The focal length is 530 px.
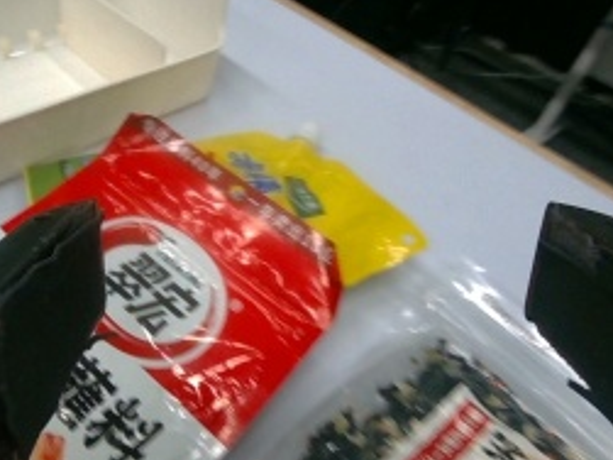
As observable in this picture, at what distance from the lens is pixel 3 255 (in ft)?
0.233

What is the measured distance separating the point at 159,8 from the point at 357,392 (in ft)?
1.065

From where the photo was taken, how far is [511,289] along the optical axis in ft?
1.111

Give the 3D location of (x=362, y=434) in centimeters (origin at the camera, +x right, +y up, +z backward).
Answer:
(2.2, -8.3, -22.2)

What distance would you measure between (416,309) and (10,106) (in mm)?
295

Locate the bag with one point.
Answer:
(455, 431)

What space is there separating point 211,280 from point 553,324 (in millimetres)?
179

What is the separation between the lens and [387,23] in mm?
1758

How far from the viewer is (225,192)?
0.271 m

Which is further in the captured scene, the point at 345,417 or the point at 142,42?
the point at 142,42

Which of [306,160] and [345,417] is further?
[306,160]

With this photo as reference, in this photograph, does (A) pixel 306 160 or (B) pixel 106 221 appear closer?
(B) pixel 106 221

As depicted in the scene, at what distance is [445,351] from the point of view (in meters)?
0.281

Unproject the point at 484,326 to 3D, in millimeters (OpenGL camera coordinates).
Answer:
(100, -54, -312)

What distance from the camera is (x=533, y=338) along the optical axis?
313 millimetres

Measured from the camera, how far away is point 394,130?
0.434 m

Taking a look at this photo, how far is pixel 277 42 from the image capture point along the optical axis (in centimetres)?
49.2

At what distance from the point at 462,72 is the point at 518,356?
5.976ft
